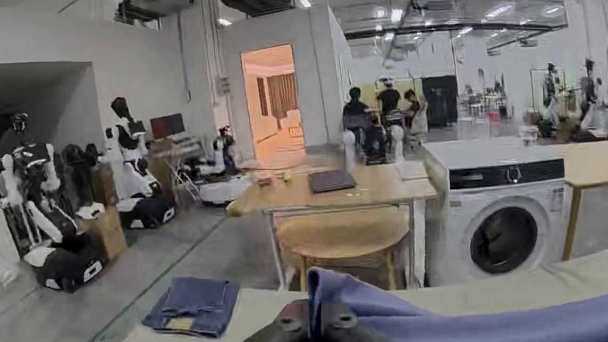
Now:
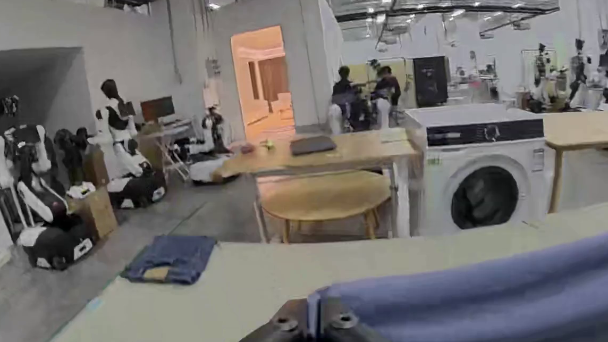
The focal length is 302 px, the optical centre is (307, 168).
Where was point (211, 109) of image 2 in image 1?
[223, 130]
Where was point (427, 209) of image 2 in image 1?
[446, 249]
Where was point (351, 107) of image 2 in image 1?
[365, 134]
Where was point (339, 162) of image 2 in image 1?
[359, 202]
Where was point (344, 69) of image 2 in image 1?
[354, 90]
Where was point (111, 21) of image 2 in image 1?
[121, 36]
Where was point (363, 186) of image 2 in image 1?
[380, 221]
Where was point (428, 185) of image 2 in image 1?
[448, 225]
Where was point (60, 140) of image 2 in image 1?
[68, 155]
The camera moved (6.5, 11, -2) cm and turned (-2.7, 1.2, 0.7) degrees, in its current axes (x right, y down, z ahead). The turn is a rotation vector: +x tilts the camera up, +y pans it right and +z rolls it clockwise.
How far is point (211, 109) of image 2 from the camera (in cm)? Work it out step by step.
Match in image 1: (223, 130)
Lens distortion: small
Corrected for the turn = (223, 130) rotated by (2.7, -1.2, -0.7) degrees = (215, 116)
Shift in y = 116 − 109 = 7 px, too small to triangulate
Depth ≈ 366.4 cm
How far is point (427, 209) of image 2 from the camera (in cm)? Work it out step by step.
Match in image 1: (446, 249)
Lens distortion: too large to triangulate
Depth ≈ 127.1 cm
